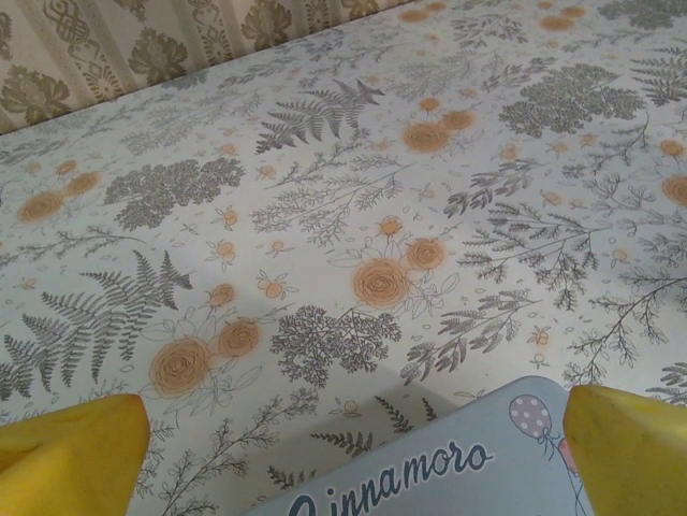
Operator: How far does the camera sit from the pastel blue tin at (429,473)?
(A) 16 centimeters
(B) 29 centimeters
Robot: (A)
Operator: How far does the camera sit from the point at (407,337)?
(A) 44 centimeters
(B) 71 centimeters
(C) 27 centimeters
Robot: (C)
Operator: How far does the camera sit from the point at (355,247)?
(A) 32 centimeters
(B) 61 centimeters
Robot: (A)
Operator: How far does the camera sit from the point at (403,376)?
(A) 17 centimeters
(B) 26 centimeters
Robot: (B)
